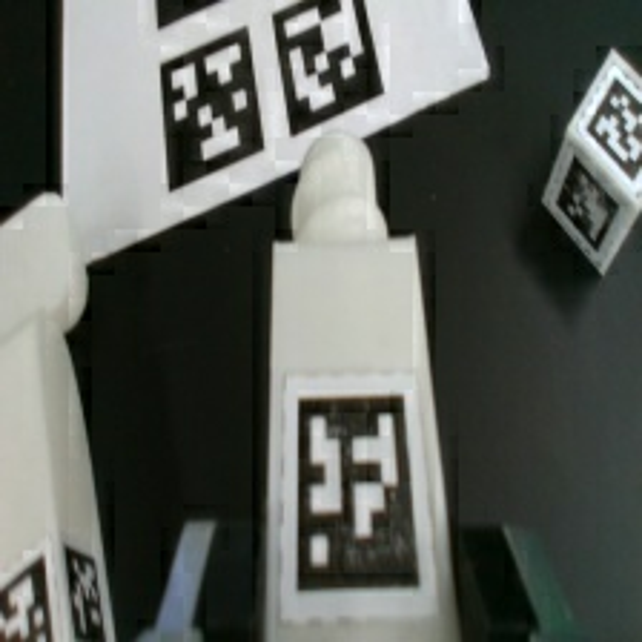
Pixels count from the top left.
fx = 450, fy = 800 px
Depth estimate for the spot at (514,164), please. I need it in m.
0.209 meters
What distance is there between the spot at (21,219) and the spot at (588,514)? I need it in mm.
241 millimeters
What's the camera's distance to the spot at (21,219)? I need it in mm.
197 millimeters
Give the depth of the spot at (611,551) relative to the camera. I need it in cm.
16.5 centimeters
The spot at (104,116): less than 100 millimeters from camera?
No
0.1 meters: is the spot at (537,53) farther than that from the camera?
Yes
